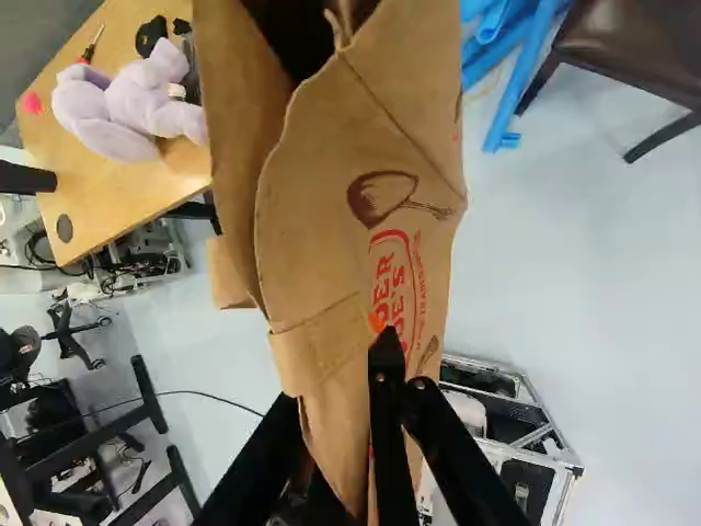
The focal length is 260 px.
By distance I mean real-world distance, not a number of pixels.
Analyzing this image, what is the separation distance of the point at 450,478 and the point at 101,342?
281.5cm

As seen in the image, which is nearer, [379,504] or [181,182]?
[379,504]

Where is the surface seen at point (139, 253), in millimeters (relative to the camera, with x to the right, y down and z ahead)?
(-1153, -99, 1356)

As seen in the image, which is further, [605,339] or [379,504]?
[605,339]

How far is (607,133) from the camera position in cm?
94.3

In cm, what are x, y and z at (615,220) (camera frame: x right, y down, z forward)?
(96.7, -19.7, 97.1)

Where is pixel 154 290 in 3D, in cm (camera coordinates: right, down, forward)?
(-136.9, 12.2, 173.3)

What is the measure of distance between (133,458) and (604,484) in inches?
117.83

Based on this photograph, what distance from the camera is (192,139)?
1.939 ft

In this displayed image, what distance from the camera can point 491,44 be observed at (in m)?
0.951

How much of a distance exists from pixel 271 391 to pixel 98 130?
1.445 meters

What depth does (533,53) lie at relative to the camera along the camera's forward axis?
83.8 cm

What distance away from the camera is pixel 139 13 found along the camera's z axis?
0.630m

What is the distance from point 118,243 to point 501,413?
1815mm

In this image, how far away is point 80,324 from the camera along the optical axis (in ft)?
6.538

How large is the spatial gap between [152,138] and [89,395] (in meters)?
2.694

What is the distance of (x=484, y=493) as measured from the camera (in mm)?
81

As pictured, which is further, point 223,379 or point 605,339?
point 223,379

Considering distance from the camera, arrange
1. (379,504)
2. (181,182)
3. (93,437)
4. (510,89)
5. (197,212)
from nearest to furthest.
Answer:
(379,504) → (181,182) → (510,89) → (197,212) → (93,437)

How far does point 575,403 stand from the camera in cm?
108.9

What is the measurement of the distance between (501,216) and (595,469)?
118.0cm

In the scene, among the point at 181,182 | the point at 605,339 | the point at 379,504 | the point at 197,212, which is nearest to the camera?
the point at 379,504

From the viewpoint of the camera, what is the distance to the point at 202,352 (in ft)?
5.507
